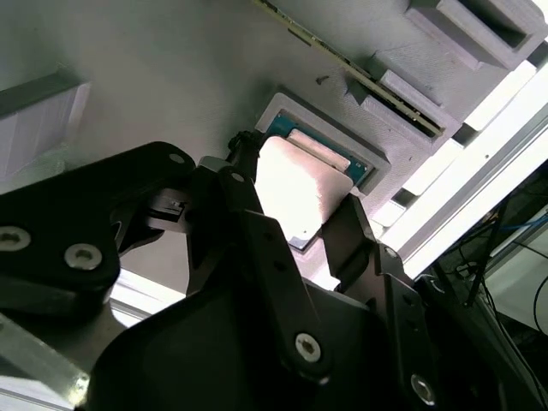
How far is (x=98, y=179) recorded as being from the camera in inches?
3.35

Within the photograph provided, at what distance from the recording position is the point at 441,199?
0.172 m

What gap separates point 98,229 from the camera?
72 mm

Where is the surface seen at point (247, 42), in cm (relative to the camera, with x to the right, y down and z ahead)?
(-1.0, -6.2, 13.1)

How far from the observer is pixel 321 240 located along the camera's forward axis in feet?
0.542

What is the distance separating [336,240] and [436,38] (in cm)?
8.8

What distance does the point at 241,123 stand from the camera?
0.148m

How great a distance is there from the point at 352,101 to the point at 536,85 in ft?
0.256

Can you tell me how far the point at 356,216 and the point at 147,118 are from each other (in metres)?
0.099

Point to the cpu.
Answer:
[300, 183]

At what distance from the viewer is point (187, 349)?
62 mm

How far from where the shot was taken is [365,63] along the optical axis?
133 millimetres

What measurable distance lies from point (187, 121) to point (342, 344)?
4.40 inches

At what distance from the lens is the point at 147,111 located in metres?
0.147

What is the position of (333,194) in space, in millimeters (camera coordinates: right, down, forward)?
(27, -4, 149)

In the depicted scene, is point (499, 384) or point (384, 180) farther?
point (384, 180)

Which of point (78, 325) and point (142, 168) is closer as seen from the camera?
point (78, 325)

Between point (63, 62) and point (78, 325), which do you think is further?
point (63, 62)

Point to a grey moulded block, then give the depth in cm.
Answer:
(34, 127), 12.1 cm
